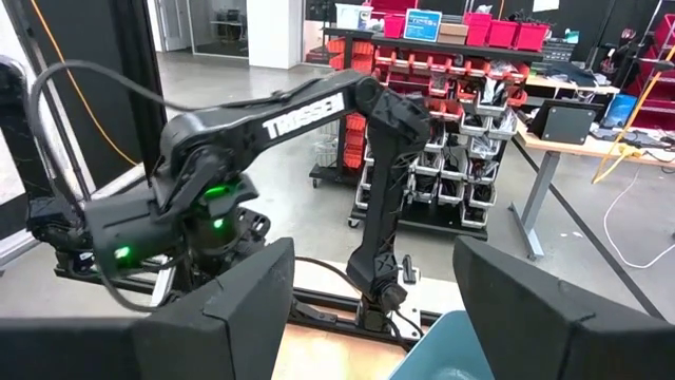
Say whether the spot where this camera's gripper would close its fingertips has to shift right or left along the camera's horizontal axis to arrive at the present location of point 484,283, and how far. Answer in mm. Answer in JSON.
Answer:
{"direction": "right", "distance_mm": 26}

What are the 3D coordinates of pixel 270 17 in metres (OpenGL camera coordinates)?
(-1.127, 2.914, -5.633)

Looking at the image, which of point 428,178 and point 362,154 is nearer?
point 428,178

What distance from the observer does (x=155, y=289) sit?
594mm

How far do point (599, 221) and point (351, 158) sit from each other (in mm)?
2119

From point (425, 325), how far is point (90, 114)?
276.3 centimetres

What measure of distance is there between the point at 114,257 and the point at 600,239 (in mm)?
3149

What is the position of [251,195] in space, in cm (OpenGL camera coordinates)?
(-9.2, -0.3, -36.0)

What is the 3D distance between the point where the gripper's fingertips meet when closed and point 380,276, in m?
0.434

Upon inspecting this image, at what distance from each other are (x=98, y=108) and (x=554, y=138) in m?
3.112

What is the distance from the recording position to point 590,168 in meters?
3.796

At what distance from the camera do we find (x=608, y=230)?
8.749ft

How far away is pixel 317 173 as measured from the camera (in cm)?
293.1

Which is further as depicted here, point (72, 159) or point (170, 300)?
point (72, 159)

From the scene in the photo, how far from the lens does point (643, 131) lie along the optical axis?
2.281m

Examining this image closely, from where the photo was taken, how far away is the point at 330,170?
297.2cm

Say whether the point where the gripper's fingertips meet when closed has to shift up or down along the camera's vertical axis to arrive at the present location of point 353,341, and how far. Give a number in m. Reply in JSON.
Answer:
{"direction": "down", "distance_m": 0.248}

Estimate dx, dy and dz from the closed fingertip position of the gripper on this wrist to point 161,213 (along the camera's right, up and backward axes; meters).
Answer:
(-0.175, -0.001, -0.206)

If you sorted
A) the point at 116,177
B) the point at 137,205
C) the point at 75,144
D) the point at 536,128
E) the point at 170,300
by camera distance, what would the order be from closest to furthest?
the point at 137,205 → the point at 170,300 → the point at 536,128 → the point at 75,144 → the point at 116,177

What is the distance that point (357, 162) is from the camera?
2838 mm

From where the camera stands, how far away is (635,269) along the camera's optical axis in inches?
88.68

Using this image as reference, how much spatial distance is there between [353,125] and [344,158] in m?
0.308

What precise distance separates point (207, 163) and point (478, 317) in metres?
0.270

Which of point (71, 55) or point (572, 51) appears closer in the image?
point (71, 55)

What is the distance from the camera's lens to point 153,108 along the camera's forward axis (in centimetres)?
48.3

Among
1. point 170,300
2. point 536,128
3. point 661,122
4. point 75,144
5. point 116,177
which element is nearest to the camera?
point 170,300

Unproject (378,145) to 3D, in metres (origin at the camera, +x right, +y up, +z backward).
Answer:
(0.053, 0.063, -0.457)
